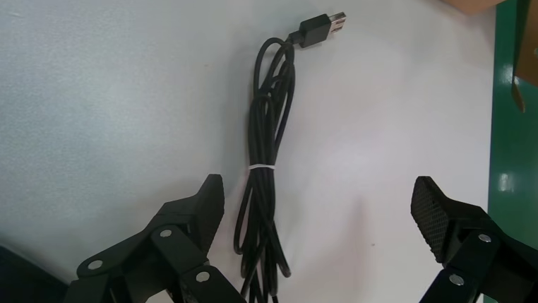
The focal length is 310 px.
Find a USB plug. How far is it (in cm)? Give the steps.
Location: (324, 27)
Edge pixels: (313, 17), (322, 41)
Size in pixels = sqrt((322 - 313)^2 + (41 - 17)^2) = 26 px
Actual size ≈ 1.6 cm
Depth = focal length * actual size / size in pixels = 310 * 1.6 / 26 = 19.1 cm
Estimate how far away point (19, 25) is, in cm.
14.4
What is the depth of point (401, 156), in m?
0.23
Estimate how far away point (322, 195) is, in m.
0.20
